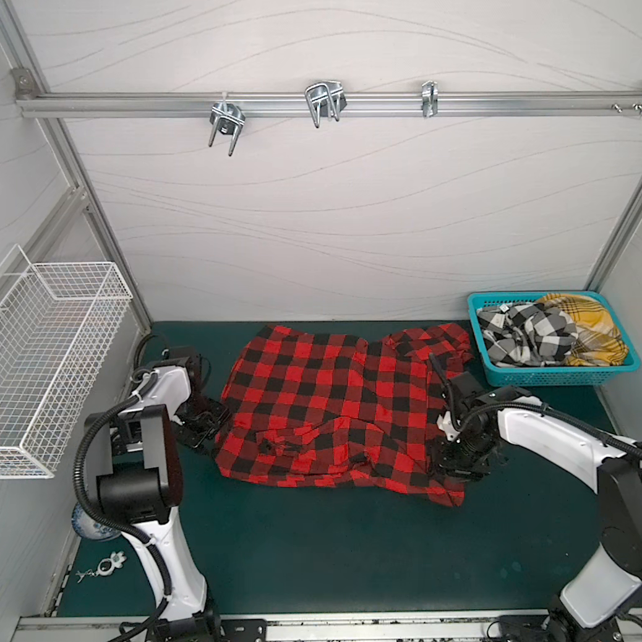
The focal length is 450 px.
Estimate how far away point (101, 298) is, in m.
0.73
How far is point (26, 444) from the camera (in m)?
0.55
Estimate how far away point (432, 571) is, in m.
0.83
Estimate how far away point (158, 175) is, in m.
0.96
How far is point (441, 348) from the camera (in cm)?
116.4
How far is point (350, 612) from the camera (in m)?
0.79
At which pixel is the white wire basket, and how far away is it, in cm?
(5, 388), 70.1 cm
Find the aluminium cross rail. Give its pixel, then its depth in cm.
(26, 103), 78.7 cm
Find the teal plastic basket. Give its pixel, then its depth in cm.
(507, 375), 105.6 cm
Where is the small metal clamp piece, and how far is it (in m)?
(106, 567), 0.818 m
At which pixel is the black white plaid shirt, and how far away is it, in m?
(514, 334), 1.126 m
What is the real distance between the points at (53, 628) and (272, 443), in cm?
48.8
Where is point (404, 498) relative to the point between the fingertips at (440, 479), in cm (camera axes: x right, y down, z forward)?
-6.8, 4.3, 1.8
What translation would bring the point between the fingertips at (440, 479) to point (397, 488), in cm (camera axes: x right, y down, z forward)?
-8.1, 3.0, 3.6
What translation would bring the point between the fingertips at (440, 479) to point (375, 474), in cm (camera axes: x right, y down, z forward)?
-12.6, -0.3, 2.4
